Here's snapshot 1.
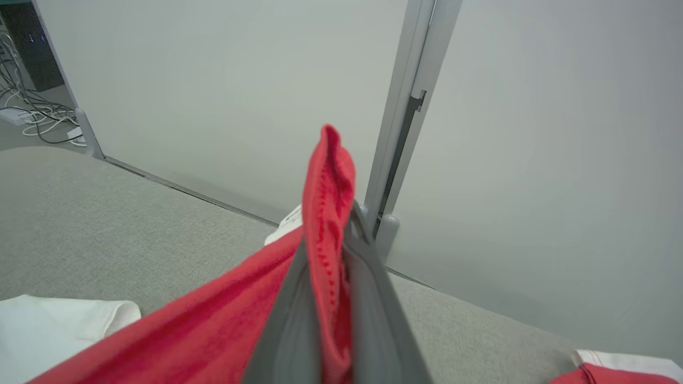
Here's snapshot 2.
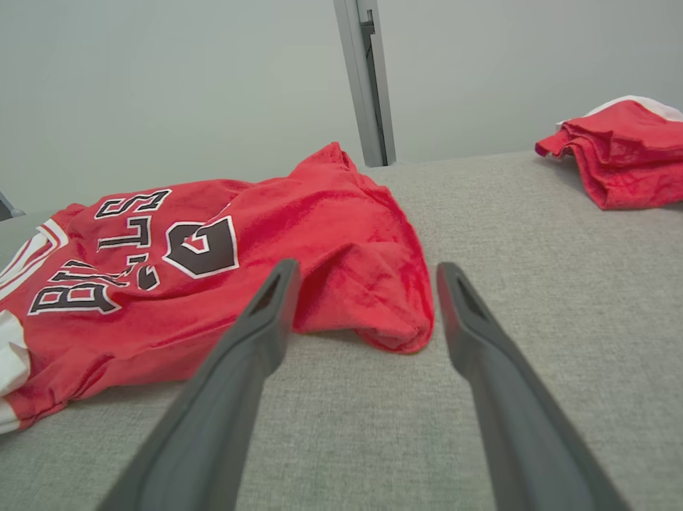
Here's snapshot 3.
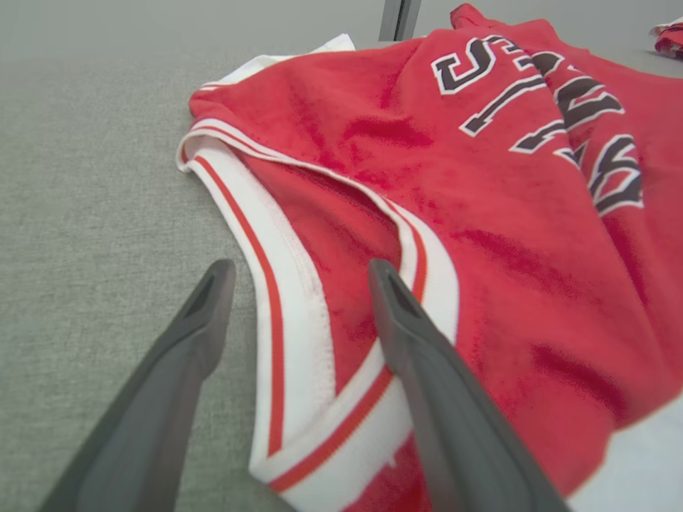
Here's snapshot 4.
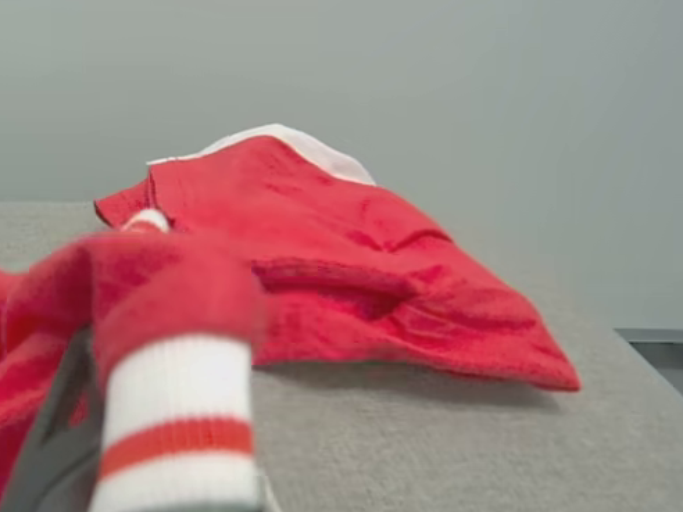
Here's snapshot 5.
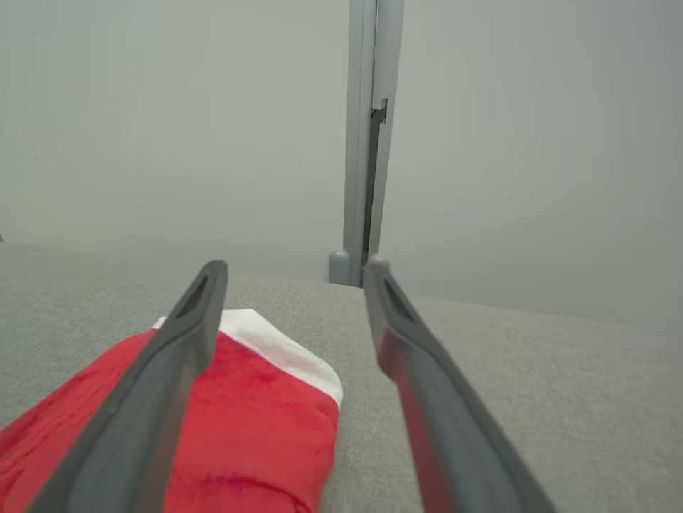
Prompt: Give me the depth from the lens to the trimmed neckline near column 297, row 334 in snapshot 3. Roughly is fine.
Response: 0.11 meters.

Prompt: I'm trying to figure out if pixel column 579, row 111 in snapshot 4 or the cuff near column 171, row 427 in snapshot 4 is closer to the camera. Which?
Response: The cuff near column 171, row 427 in snapshot 4.

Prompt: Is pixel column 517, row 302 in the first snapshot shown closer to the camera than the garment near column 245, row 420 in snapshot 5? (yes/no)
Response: No.

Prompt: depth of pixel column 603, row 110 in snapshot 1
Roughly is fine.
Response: 0.33 meters.

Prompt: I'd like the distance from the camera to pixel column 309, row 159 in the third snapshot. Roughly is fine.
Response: 0.16 meters.

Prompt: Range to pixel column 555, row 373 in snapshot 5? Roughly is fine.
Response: 0.27 meters.

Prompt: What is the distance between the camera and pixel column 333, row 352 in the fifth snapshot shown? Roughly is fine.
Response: 0.27 meters.

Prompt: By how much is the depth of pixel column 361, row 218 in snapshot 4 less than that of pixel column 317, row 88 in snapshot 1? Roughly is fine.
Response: 0.10 meters.

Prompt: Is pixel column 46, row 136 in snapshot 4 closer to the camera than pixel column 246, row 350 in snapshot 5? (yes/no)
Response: No.

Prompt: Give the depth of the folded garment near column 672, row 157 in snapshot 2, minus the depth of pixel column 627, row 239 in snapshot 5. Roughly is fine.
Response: -0.32 meters.

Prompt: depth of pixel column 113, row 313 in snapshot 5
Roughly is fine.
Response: 0.29 meters.

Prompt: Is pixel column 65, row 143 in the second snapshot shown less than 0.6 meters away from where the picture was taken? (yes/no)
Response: No.

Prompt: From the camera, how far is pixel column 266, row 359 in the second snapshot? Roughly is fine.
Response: 0.08 meters.

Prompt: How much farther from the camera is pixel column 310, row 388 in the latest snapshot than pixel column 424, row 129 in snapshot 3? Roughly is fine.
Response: 0.04 meters.

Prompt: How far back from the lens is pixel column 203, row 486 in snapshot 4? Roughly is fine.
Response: 0.06 meters.

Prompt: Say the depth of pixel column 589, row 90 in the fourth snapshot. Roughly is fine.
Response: 0.74 meters.

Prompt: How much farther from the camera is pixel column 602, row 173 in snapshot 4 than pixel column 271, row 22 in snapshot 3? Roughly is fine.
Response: 0.24 meters.

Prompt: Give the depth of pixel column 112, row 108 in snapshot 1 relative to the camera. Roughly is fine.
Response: 0.67 meters.

